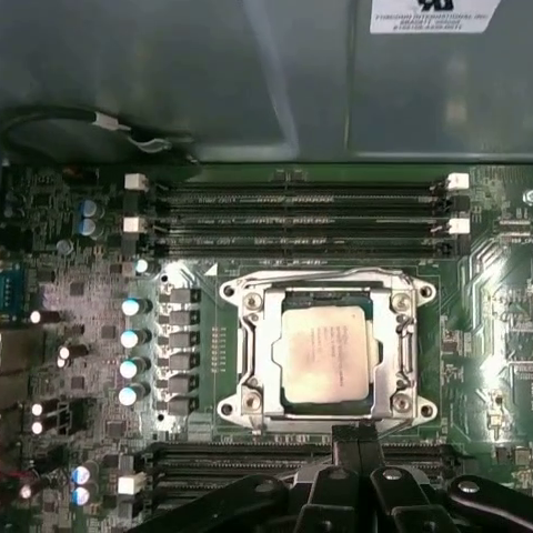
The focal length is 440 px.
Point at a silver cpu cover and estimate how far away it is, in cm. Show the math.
Pixel: (398, 350)
Endpoints: (238, 348), (416, 352)
Span in the image = √((416 − 238)² + (352 − 348)²) = 178 px
Actual span ≈ 8.3 cm
Distance = focal length × actual span ÷ span in the image = 440 × 8.3 ÷ 178 = 20.5 cm
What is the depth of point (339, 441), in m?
0.143
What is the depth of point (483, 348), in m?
0.209
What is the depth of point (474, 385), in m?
0.208
